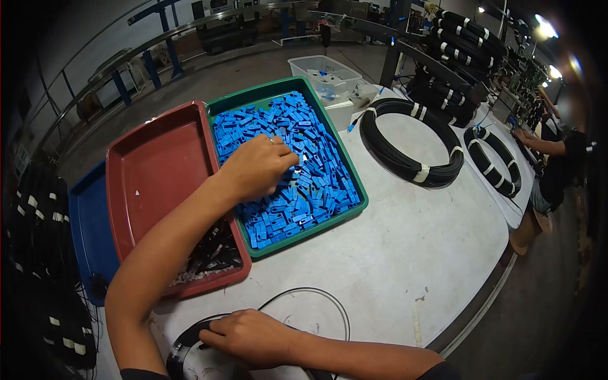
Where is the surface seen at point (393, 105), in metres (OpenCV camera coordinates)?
(0.275, -0.262, 0.504)

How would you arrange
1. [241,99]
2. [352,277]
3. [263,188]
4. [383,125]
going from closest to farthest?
1. [263,188]
2. [352,277]
3. [241,99]
4. [383,125]

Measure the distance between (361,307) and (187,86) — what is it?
9.314 ft

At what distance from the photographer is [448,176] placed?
37.9cm

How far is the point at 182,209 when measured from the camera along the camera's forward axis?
20.4 centimetres

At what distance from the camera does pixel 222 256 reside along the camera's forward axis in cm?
31.2

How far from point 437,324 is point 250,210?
412 mm

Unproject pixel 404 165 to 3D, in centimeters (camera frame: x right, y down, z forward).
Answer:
(22.4, -5.8, 38.4)

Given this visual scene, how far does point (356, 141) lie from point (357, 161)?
6.3cm

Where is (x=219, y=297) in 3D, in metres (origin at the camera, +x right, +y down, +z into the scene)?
(-0.145, 0.185, 0.284)

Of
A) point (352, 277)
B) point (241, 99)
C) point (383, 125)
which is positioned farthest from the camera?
point (383, 125)

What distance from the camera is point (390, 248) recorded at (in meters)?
0.33

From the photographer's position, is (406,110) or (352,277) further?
(406,110)

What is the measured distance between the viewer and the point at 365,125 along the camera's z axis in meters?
0.46

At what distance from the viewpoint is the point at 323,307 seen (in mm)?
278

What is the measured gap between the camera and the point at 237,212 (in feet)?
1.03

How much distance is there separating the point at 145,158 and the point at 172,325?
0.34 metres

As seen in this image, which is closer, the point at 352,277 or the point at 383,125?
the point at 352,277

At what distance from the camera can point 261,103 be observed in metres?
0.39

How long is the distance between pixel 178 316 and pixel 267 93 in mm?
490

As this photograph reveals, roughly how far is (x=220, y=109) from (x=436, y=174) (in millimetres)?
501

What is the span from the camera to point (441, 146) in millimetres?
474
